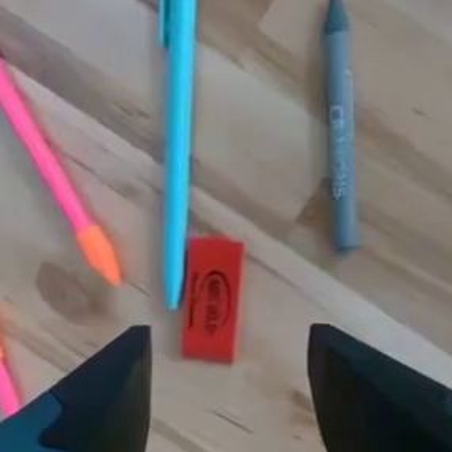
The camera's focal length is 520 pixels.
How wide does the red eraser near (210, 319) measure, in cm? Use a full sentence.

The red eraser near (210, 319) measures 2.1 cm across.

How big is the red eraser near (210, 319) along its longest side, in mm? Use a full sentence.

Lengthwise, the red eraser near (210, 319) comes in at around 50 mm.

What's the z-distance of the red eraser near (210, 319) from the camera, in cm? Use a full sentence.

The red eraser near (210, 319) has a depth from the camera of 20.0 cm.

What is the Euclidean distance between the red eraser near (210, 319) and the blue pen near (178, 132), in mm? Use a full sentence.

In the real scene, the red eraser near (210, 319) and the blue pen near (178, 132) are separated by 72 mm, point to point.

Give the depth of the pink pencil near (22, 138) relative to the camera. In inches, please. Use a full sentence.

From the lens, the pink pencil near (22, 138) is about 7.8 in away.

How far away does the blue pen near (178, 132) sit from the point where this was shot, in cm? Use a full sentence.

The blue pen near (178, 132) has a depth from the camera of 18.7 cm.

